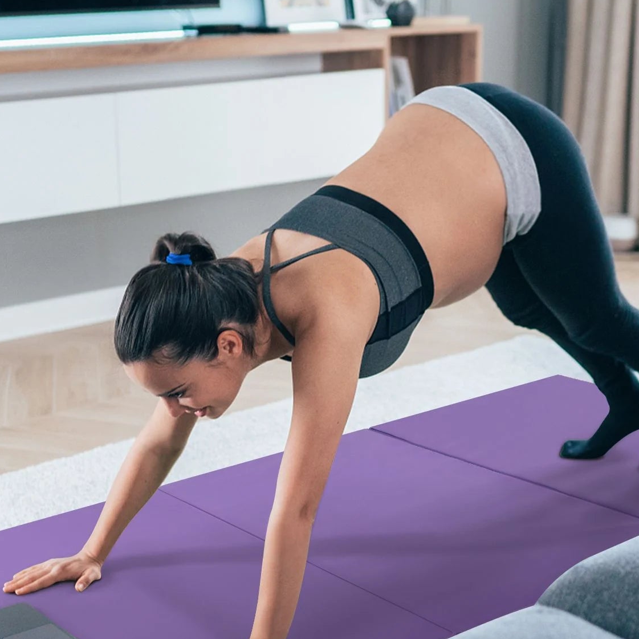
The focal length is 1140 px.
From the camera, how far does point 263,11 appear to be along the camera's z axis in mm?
4094

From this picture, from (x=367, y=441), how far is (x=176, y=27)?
217 cm

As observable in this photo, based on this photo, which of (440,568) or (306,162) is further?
(306,162)

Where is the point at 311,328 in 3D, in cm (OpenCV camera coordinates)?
(-1, 1, 149)

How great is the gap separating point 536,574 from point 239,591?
458mm

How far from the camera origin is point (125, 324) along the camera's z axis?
1.43m

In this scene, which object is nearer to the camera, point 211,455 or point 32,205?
point 211,455

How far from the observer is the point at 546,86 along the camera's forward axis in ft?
16.9

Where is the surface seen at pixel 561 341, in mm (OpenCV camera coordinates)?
(464, 43, 2191)

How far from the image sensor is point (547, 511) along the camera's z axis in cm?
198

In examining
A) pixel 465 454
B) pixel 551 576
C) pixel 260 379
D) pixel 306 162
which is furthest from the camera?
pixel 306 162

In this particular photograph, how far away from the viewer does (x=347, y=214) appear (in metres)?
1.65

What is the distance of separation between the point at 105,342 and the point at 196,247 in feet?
7.32

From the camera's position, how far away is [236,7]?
13.4 ft

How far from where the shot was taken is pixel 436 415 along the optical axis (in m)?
2.43

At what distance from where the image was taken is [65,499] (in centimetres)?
248

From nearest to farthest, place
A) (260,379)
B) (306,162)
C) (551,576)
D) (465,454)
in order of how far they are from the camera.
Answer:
1. (551,576)
2. (465,454)
3. (260,379)
4. (306,162)

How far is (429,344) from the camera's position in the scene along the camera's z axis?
3.64 meters

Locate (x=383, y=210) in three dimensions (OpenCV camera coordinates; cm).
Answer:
(9, -16, 168)

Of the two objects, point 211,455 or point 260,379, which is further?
point 260,379

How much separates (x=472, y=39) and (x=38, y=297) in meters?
1.88

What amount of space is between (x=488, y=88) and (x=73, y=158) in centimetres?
184

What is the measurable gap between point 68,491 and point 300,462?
48.9 inches
